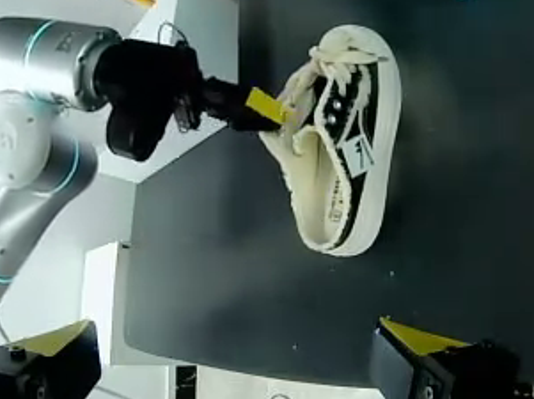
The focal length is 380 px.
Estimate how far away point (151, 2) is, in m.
1.526
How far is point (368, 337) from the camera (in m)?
0.331
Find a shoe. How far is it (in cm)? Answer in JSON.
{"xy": [332, 148], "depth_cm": 31.6}
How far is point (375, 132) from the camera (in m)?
0.346
